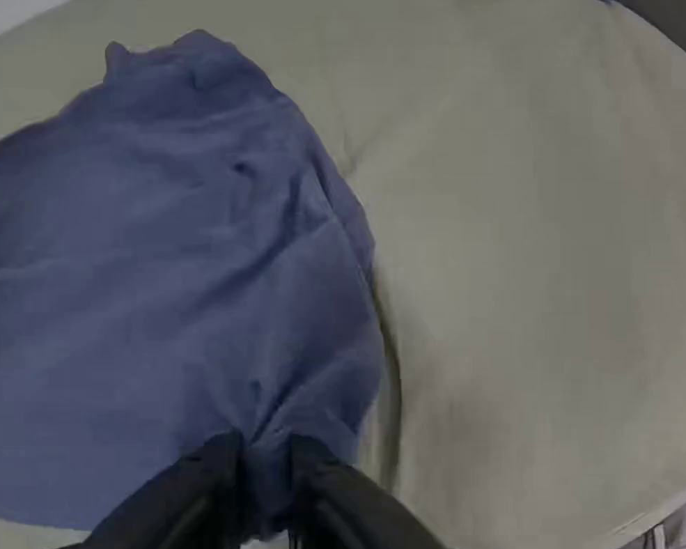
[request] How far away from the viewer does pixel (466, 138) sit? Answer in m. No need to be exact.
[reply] 0.26m.
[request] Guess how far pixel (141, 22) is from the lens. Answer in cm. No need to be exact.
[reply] It's 45cm away.
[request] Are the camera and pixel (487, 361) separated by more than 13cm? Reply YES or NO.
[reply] YES.
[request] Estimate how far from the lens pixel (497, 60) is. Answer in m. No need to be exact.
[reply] I'd estimate 0.32m.
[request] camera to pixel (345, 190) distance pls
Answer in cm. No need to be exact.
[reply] Close to 22cm.
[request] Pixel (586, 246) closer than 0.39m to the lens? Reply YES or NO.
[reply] YES.
